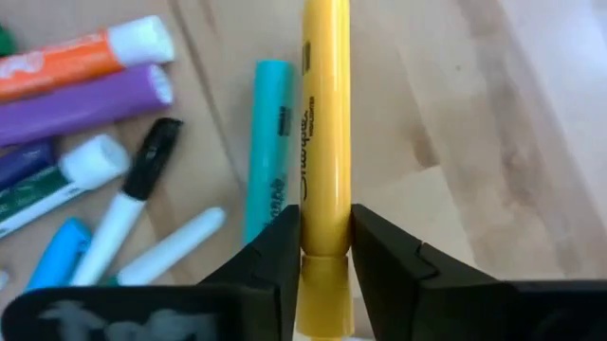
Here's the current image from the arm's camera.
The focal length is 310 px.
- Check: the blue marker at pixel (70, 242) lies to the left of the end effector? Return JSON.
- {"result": true}
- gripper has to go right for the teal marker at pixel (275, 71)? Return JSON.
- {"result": false}
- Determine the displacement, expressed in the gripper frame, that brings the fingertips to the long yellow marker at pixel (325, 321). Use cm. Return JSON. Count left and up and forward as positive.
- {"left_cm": 0.3, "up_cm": -1.9, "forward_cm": -2.7}
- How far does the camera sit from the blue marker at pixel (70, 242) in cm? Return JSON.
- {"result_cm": 13.2}
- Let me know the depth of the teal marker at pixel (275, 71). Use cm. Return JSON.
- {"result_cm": 12.0}
